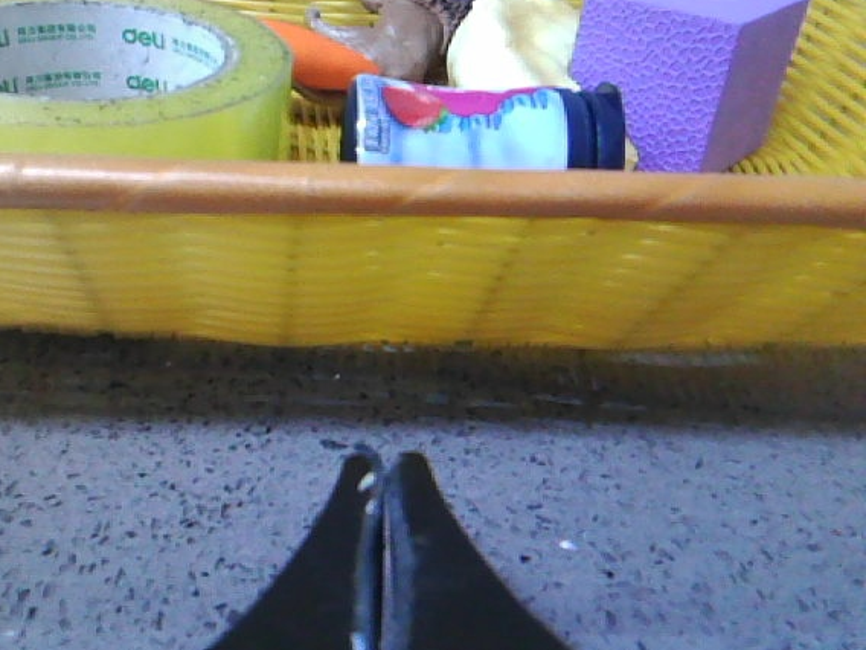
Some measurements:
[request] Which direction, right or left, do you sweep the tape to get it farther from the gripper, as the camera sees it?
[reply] left
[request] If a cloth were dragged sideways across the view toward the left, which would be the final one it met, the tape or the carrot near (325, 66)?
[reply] the tape
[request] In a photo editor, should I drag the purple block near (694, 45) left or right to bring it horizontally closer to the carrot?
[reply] left
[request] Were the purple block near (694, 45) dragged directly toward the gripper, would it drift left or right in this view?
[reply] left
